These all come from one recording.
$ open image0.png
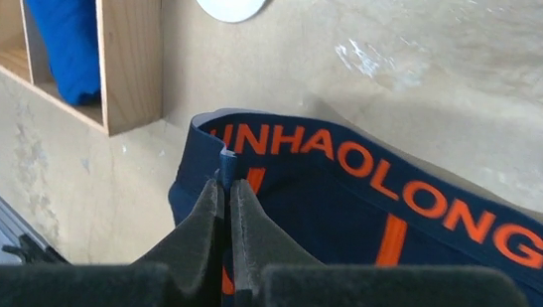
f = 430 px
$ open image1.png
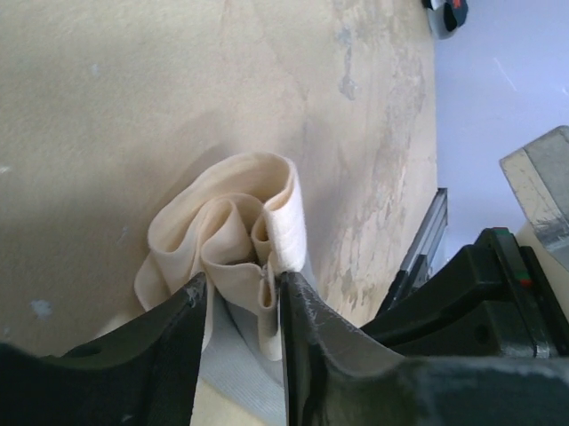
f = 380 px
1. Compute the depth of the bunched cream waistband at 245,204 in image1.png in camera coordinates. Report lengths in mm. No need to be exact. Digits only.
156
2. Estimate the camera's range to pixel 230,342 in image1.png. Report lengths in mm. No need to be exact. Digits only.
188
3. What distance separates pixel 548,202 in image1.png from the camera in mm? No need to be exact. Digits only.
120
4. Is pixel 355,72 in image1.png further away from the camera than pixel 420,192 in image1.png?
no
